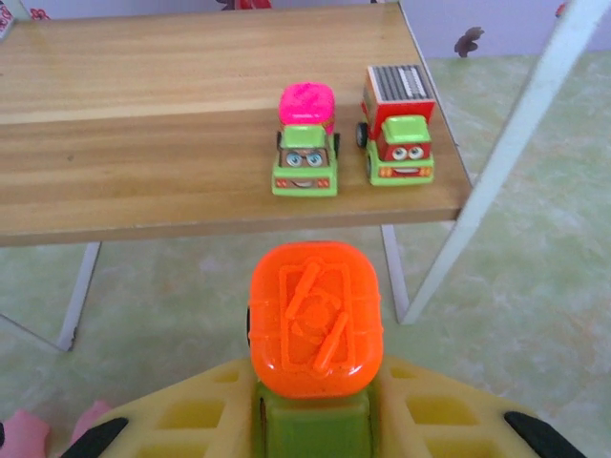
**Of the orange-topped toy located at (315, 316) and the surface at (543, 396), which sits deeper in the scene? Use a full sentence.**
Comparing the surface at (543, 396) and the orange-topped toy located at (315, 316), the more distant object is the surface at (543, 396).

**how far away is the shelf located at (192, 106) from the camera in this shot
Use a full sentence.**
In camera coordinates, the shelf located at (192, 106) has a depth of 22 centimetres.

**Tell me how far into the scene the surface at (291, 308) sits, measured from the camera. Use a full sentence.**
Looking through the camera, the surface at (291, 308) is about 7 centimetres away.

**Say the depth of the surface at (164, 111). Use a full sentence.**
The depth of the surface at (164, 111) is 22 centimetres.

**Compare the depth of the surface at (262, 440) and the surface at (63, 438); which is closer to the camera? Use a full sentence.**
From the camera's viewpoint, the closer of the surface at (262, 440) and the surface at (63, 438) is the surface at (262, 440).

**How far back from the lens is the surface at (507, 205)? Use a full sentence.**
The estimated depth of the surface at (507, 205) from the camera is 37 centimetres.

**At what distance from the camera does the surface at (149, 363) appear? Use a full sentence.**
The depth of the surface at (149, 363) is 30 centimetres.

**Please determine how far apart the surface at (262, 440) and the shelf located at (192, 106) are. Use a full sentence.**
The distance separating the surface at (262, 440) and the shelf located at (192, 106) is roughly 19 centimetres.

